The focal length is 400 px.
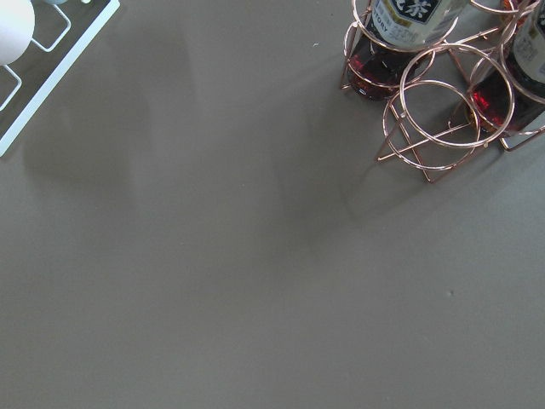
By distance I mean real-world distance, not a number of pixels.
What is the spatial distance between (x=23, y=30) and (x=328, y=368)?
1.360ft

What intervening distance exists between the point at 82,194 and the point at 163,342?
174mm

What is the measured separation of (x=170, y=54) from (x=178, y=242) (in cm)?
21.4

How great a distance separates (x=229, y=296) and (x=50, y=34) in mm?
359

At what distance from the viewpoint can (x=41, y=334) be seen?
38.2cm

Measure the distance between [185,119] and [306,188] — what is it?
0.151 metres

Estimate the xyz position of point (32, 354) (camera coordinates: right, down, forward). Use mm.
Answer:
(-231, 142, 379)

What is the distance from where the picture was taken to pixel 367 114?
421 mm

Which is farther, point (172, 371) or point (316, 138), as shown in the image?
point (316, 138)

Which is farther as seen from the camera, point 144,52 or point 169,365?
point 144,52

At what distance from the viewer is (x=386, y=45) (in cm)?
31.8

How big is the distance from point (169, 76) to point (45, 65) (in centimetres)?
14.0

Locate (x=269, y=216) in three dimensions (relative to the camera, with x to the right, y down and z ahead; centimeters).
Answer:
(-0.3, 1.0, 40.0)

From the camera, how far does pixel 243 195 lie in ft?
1.333

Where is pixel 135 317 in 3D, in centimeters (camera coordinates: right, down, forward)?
(-13.3, 10.7, 38.3)

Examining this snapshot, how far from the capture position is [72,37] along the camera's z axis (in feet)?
1.470

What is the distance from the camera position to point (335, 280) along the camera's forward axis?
1.260ft

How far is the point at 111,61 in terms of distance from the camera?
0.446 meters

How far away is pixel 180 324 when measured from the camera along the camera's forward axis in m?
0.380

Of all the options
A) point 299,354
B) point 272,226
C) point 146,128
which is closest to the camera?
point 299,354

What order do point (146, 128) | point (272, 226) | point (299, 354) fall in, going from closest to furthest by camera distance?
point (299, 354)
point (272, 226)
point (146, 128)

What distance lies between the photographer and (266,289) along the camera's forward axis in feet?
1.261

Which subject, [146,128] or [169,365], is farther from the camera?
[146,128]
